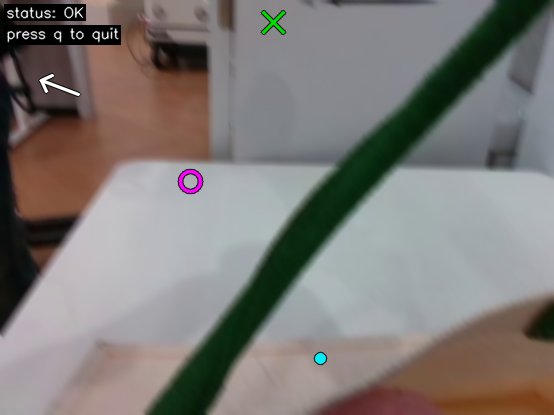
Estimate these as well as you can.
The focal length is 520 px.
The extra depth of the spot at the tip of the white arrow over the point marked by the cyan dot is 190.2 centimeters.
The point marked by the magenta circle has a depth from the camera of 60.7 centimeters.
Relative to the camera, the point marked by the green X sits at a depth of 60.7 centimeters.
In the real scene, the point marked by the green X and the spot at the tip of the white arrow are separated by 198.3 centimeters, point to point.
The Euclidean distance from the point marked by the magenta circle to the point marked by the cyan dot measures 30.6 centimeters.
